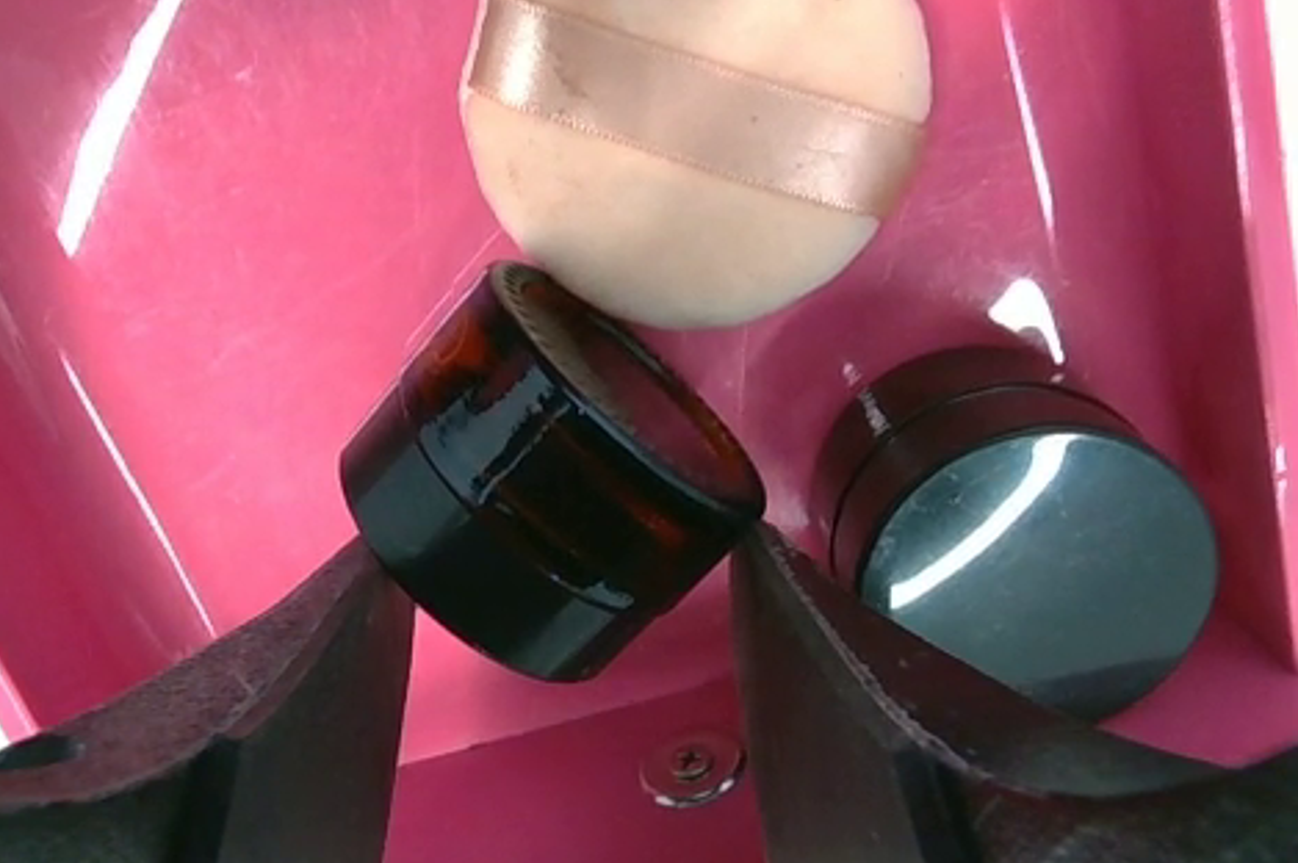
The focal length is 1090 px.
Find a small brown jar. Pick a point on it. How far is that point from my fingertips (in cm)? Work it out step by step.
Where the fingertips would meet: pixel (570, 546), depth ≈ 14.9 cm
Small brown jar: pixel (543, 482), depth ≈ 12.0 cm
Forward = object depth − fingertip depth = 12.0 − 14.9 = -2.9 cm
Right of the fingertips ≈ -0.3 cm
Down from the fingertips ≈ -1.1 cm
Total distance = √(forward² + right² + down²) = √((-2.9)² + (-0.3)² + (-1.1)²) = 3.1 cm
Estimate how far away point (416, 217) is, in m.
0.155
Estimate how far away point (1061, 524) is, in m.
0.135
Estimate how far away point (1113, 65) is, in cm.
13.8
